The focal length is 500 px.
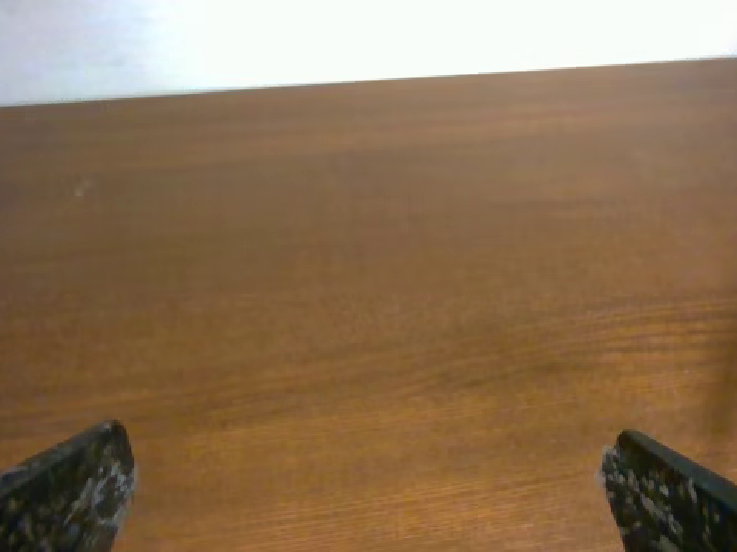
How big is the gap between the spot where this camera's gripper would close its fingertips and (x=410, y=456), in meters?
0.19

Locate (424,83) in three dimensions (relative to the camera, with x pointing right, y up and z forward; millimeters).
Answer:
(66, 227, 586)

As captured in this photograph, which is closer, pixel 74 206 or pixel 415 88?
pixel 74 206

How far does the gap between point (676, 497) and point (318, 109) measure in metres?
0.52

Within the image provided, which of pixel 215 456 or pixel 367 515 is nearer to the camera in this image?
pixel 367 515

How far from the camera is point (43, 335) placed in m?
0.33

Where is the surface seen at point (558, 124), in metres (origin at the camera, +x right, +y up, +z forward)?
(0.199, 0.159, 0.517)

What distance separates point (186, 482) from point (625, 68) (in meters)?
0.66

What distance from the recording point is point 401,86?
1.902 ft

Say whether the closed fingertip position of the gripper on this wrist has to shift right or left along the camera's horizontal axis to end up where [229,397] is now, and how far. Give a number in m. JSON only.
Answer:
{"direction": "left", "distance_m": 0.084}

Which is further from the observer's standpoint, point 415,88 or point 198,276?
point 415,88

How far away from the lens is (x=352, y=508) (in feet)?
0.83

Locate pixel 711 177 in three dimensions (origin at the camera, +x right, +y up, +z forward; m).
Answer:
(0.319, 0.092, 0.452)

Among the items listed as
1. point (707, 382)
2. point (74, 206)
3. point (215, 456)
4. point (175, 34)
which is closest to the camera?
point (215, 456)

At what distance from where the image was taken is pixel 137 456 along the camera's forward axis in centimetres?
27.3

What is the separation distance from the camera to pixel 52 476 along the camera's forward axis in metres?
0.07

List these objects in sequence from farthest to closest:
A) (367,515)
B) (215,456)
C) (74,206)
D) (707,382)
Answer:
(74,206), (707,382), (215,456), (367,515)

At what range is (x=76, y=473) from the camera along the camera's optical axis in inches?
3.04

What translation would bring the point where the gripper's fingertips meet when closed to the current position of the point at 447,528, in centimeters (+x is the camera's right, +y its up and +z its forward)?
(3.8, -9.2, 15.0)

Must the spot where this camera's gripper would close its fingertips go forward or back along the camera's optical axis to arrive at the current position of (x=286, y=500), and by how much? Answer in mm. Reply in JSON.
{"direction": "forward", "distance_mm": 161}

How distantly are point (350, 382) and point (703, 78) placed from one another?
23.53 inches

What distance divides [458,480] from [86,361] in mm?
238

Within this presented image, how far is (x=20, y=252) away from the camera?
388 mm

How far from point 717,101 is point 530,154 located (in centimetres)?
26.6

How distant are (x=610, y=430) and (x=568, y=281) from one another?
11.7 cm

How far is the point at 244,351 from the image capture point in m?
0.32

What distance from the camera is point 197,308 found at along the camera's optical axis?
0.35 metres
